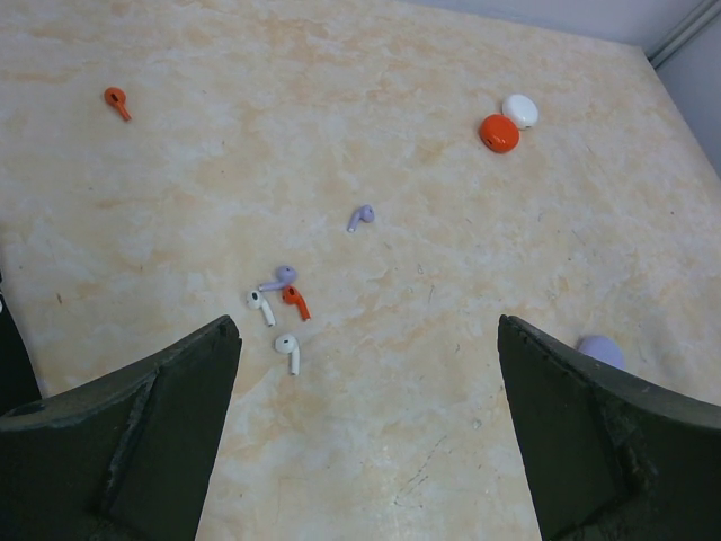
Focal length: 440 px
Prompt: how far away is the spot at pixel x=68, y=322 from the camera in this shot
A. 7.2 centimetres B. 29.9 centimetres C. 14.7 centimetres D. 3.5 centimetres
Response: B

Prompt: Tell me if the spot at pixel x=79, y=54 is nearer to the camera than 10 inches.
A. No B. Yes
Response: A

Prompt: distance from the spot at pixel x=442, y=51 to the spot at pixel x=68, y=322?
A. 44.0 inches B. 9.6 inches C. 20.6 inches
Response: C

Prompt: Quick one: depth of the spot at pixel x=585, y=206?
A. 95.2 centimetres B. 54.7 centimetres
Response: B

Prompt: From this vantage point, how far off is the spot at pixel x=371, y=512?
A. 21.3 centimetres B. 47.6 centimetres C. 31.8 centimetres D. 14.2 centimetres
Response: C

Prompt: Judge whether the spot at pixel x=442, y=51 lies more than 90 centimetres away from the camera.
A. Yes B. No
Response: B

